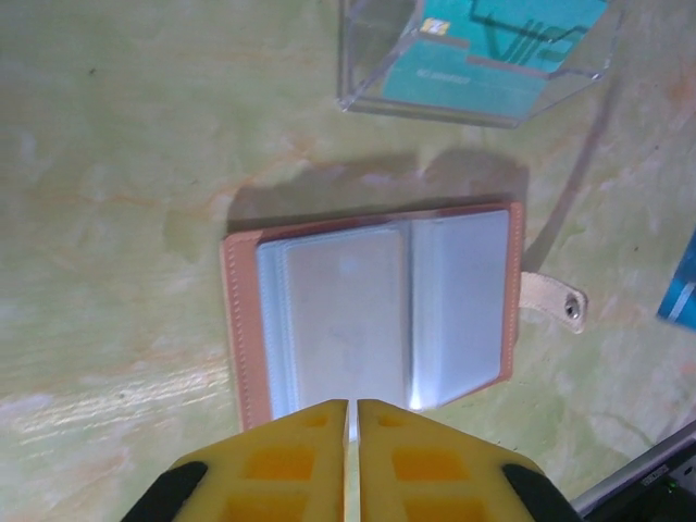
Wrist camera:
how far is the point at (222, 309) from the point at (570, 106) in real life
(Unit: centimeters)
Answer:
22.1 cm
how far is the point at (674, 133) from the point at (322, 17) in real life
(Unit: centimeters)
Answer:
28.4 cm
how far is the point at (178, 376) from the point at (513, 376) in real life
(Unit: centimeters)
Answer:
19.9 cm
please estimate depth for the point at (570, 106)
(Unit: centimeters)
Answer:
24.3 cm
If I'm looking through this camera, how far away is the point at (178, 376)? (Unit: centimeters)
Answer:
16.1 cm
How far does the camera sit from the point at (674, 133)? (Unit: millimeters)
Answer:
305 mm
